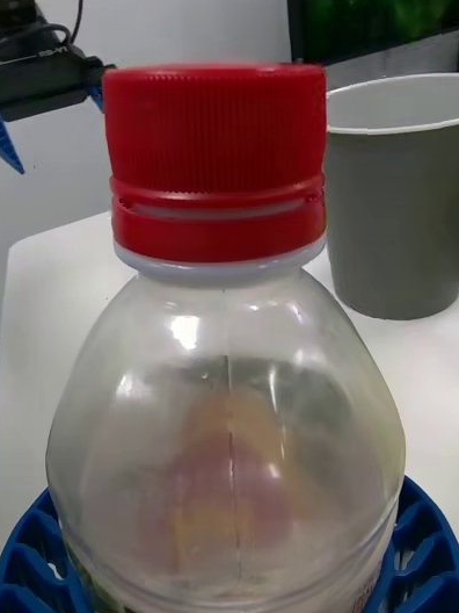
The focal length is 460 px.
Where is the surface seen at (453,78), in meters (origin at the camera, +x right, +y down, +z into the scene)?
(0.257, -0.261, 0.512)

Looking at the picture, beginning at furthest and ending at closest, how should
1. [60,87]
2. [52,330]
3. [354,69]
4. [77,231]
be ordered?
[354,69] > [77,231] > [52,330] > [60,87]

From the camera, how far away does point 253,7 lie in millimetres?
1642

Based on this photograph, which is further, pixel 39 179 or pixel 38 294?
pixel 39 179

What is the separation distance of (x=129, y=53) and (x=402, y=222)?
4.893ft

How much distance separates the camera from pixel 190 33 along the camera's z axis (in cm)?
161.9

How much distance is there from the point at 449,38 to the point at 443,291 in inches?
80.40

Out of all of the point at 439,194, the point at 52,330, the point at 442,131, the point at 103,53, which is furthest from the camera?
the point at 103,53

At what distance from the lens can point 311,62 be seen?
4.915ft

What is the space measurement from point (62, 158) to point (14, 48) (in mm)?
1310

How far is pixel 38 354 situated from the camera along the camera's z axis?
1.980ft

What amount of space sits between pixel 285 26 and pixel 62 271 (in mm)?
1457

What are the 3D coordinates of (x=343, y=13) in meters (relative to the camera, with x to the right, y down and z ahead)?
(0.368, -0.946, 1.445)

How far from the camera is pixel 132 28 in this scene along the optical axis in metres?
1.55

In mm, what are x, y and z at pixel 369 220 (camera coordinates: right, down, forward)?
(143, -89, 465)

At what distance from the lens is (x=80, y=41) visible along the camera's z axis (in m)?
1.52

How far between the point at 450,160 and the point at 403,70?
1947 mm

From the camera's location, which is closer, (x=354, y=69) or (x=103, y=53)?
(x=103, y=53)

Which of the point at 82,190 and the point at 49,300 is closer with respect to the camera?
the point at 49,300

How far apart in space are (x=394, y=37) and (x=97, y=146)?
1.13 meters

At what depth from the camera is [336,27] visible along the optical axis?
4.804 feet

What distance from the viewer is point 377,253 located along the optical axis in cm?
48.8

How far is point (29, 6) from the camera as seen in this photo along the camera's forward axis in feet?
1.51
